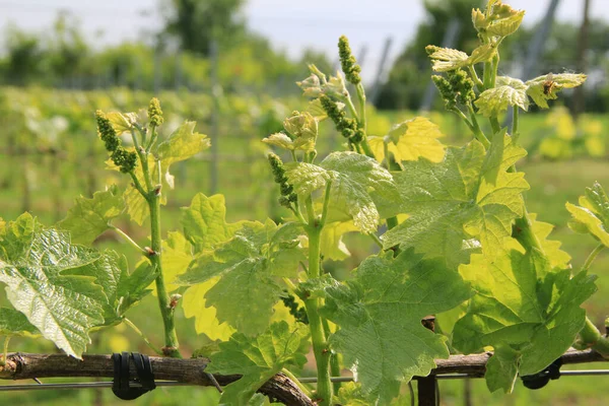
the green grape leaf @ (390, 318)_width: 3 inches.
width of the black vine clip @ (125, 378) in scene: 1 inch.
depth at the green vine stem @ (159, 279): 30 inches.
